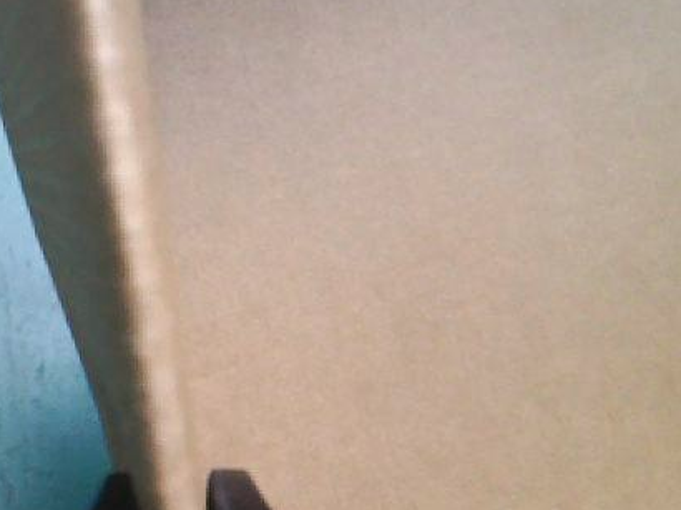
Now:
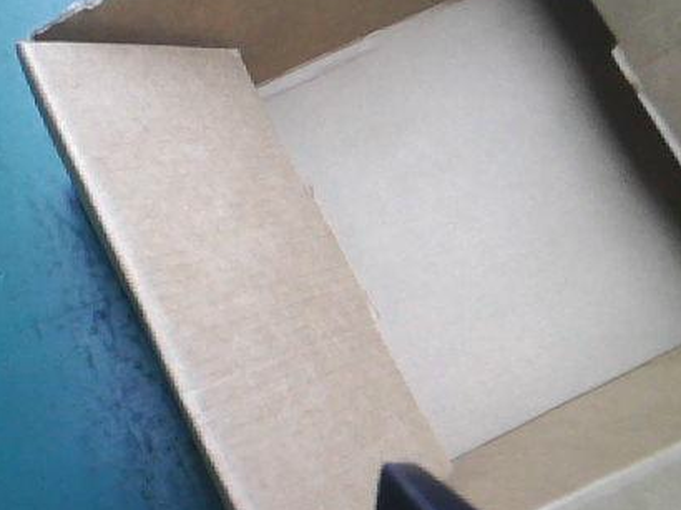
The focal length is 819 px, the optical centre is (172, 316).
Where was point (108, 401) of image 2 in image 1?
out of view
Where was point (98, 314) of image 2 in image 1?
out of view
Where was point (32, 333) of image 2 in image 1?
out of view
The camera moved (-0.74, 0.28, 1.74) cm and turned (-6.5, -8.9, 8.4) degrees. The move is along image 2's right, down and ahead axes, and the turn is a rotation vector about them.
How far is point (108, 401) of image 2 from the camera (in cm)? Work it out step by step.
Match in image 1: out of view, so can't triangulate
Depth by eye ≈ 32.5 cm
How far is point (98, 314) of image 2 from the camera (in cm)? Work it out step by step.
Match in image 1: out of view, so can't triangulate
Depth by eye ≈ 33.3 cm
